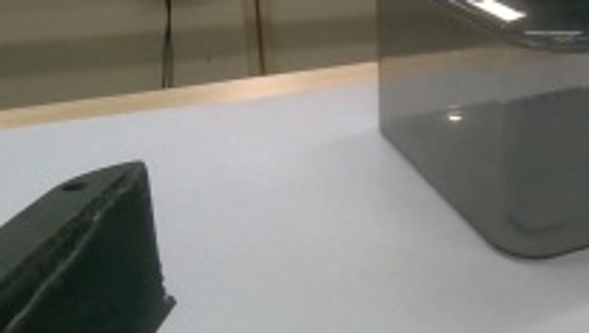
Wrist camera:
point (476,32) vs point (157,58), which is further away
point (157,58)
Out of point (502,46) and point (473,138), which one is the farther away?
point (473,138)
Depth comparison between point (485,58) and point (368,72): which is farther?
point (368,72)
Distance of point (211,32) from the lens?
151.0 cm
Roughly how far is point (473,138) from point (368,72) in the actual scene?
28.4 cm
